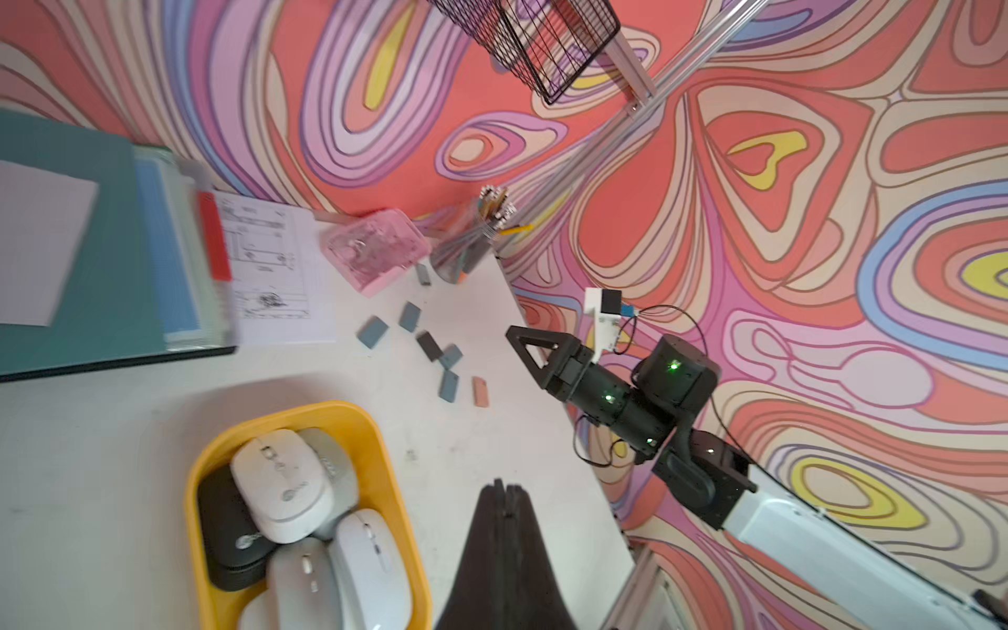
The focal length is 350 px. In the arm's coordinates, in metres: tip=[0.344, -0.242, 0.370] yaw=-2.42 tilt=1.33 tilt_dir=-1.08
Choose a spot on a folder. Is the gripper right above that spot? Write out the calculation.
Folder: pixel (108, 261)
Going straight down, the gripper lands at: (212, 619)
Offset right in the picture ≈ -0.203 m
Offset up in the picture ≈ 0.222 m
Picture right, in the arm's axes = (cos(yaw), sin(yaw)) = (cos(-2.42), sin(-2.42)) = (-0.751, -0.661)
Picture up, in the arm's axes = (-sin(yaw), cos(yaw)) = (0.661, -0.751)
Move = offset right × picture right + offset up × picture up = -0.203 × (-0.751, -0.661) + 0.222 × (0.661, -0.751) = (0.299, -0.033) m
Goal = tip + move = (0.344, -0.242) + (0.299, -0.033) = (0.643, -0.275) m
Length of the move = √(0.299² + (-0.033)²) = 0.301 m
Lined up (within 0.02 m)? 0.301 ≥ 0.02, so no
